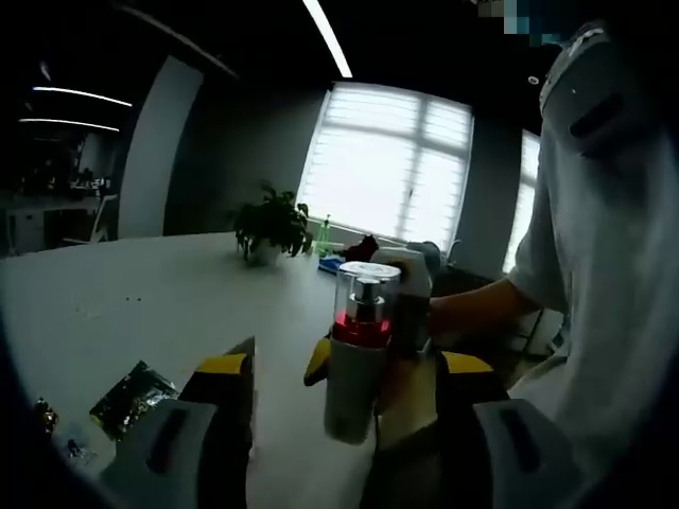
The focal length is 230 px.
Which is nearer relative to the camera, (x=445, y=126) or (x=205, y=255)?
(x=205, y=255)

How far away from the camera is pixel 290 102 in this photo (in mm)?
2307

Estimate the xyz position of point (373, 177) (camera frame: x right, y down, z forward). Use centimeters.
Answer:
(32.7, -82.9, 231.8)

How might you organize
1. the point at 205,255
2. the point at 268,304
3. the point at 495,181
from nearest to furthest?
the point at 268,304, the point at 205,255, the point at 495,181

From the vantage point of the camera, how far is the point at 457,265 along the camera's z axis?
2.169 meters

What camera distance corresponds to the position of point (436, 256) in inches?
9.68

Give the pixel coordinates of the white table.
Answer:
[127, 297]

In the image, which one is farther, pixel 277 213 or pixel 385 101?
pixel 385 101

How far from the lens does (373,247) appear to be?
1.242 meters

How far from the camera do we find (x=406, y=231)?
7.656 feet

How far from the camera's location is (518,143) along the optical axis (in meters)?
1.776

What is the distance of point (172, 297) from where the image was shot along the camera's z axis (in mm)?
461

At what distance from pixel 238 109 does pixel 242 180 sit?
108.9 centimetres

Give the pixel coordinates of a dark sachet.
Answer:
(133, 395)

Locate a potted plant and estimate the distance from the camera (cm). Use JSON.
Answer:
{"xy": [273, 228], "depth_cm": 88.5}

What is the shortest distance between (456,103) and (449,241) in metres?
1.623

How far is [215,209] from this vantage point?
257.9 centimetres

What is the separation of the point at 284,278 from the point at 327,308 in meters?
0.261

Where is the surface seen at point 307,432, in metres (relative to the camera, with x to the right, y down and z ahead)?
(-0.052, 0.254, 0.243)

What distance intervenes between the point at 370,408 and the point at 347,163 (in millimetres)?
2480
